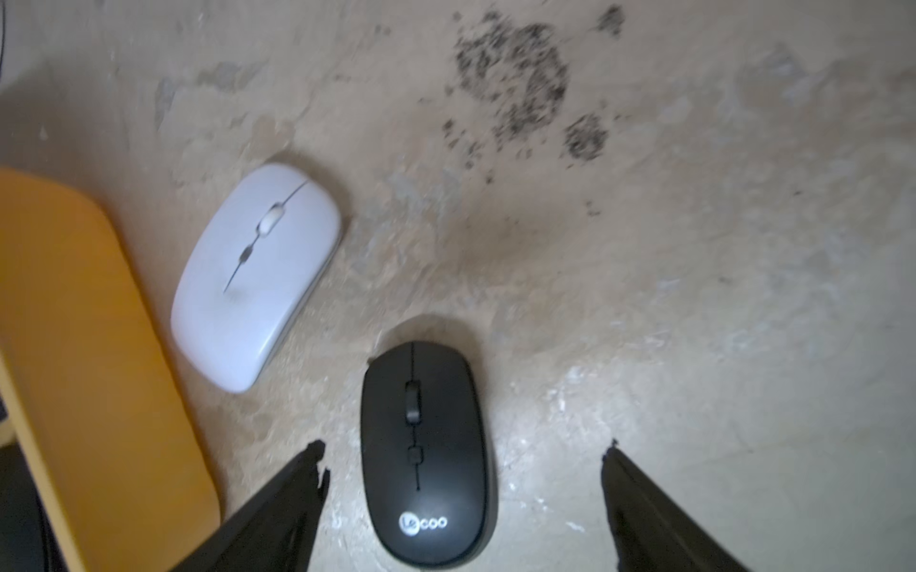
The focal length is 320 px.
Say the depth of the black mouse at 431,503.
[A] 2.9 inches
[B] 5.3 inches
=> B
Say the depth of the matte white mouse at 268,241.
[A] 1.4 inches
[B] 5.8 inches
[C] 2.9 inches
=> B
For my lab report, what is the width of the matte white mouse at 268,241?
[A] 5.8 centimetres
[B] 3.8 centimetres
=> A
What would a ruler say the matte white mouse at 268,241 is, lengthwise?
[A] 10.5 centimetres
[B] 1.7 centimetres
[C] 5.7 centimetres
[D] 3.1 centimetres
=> A
